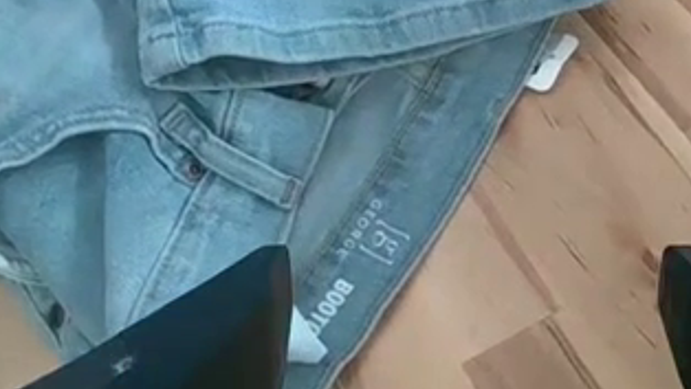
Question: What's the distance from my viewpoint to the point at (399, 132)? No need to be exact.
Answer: 31 centimetres.

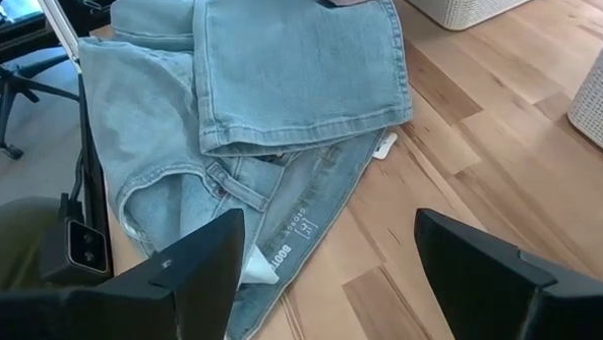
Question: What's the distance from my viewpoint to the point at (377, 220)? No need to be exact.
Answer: 30 centimetres.

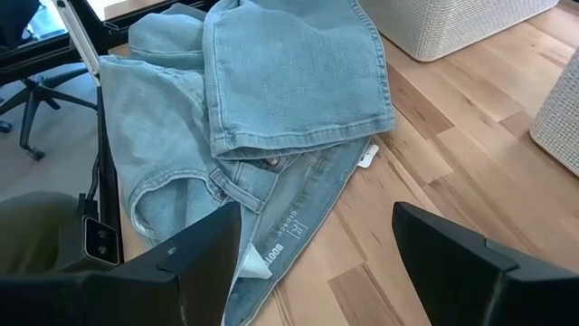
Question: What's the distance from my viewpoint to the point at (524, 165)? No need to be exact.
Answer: 31 centimetres.

